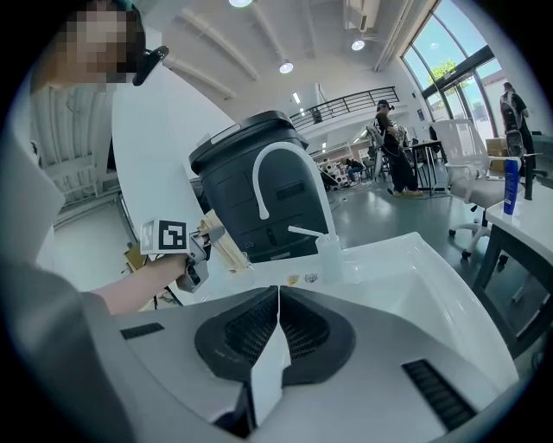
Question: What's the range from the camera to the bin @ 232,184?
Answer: ~20.7 inches

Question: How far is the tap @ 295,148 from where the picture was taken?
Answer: ~9.4 inches

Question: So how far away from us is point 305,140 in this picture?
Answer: ~22.7 inches

